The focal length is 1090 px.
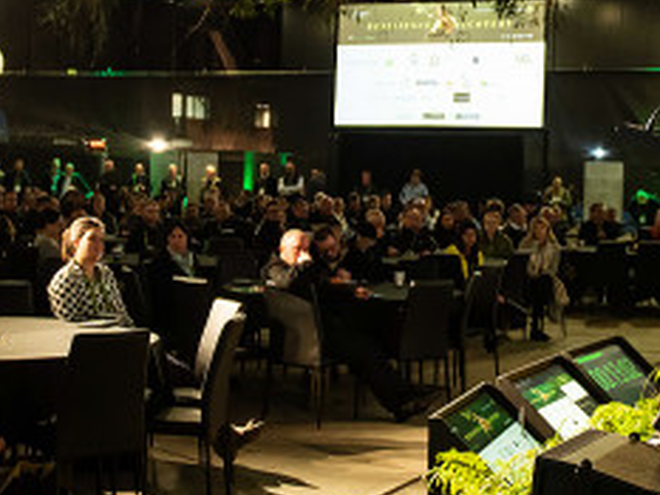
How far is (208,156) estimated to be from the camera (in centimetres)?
2249

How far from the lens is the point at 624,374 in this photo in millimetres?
5014

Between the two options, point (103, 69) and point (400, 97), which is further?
point (103, 69)

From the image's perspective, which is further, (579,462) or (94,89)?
(94,89)

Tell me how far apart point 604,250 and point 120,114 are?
13624mm

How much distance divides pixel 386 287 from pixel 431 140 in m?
13.0

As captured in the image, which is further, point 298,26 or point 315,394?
point 298,26

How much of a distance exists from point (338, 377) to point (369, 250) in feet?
3.91

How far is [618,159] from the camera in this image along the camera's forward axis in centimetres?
1907

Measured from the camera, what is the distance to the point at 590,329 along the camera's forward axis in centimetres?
1195

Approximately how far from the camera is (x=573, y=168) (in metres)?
19.4

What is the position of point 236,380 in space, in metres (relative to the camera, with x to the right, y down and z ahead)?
(-0.71, 1.00, 8.29)

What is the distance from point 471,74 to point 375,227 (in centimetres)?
559

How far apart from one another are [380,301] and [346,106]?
9235 mm

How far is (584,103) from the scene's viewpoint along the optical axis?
19433mm

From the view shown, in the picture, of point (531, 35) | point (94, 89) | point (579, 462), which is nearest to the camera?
point (579, 462)

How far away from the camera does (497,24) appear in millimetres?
15068

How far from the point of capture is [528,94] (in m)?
15.1

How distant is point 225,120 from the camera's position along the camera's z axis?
22516 millimetres

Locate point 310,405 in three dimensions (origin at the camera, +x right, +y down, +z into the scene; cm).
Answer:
(-14, 110, 764)

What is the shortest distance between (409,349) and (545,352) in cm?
343

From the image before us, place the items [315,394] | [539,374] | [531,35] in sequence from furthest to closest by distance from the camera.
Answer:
[531,35] > [315,394] > [539,374]

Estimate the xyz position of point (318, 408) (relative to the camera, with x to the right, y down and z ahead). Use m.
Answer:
(-0.08, 1.04, 7.14)
